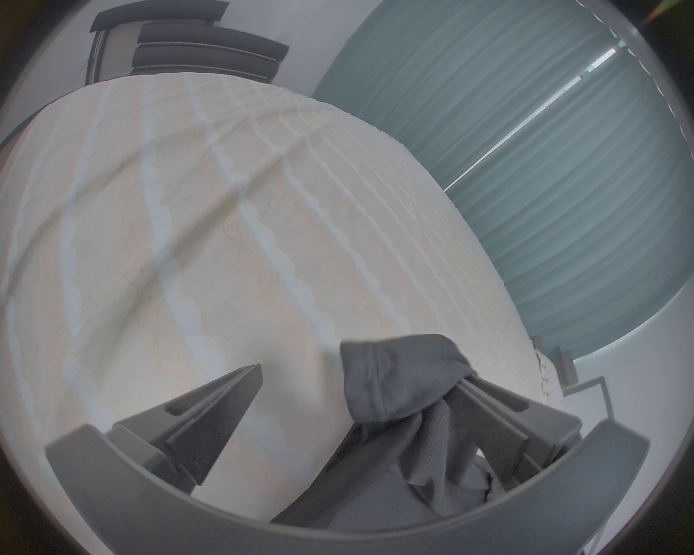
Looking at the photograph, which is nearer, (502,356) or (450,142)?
(502,356)

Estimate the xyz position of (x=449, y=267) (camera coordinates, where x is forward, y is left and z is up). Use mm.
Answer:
(358, -214, 20)

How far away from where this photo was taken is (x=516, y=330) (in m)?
0.60

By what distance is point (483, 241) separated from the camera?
3.626ft

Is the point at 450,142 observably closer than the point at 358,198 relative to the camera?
No

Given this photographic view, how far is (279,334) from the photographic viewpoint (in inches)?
4.62

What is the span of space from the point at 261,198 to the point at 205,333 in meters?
0.12

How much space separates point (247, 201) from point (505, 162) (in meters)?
1.44

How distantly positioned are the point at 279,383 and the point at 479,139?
151.3cm

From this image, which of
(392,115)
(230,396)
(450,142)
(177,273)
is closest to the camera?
(230,396)

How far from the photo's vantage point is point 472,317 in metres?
0.32

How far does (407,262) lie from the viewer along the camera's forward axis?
0.26 meters

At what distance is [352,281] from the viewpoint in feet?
0.58

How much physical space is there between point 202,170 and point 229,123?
0.375 feet

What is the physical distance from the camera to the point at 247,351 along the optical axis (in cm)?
10.0

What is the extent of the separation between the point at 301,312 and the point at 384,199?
0.859 ft

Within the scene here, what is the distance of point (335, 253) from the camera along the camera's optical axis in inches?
7.13

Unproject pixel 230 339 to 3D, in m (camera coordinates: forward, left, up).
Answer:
(0.097, 0.069, -0.037)

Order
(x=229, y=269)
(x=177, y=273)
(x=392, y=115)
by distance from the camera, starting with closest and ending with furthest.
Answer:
(x=177, y=273)
(x=229, y=269)
(x=392, y=115)

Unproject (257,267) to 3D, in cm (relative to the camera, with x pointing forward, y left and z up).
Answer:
(12.8, 6.5, 0.7)

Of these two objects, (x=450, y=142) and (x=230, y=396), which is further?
(x=450, y=142)

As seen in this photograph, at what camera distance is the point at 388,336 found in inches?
6.73

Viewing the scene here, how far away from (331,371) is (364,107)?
184.6 centimetres
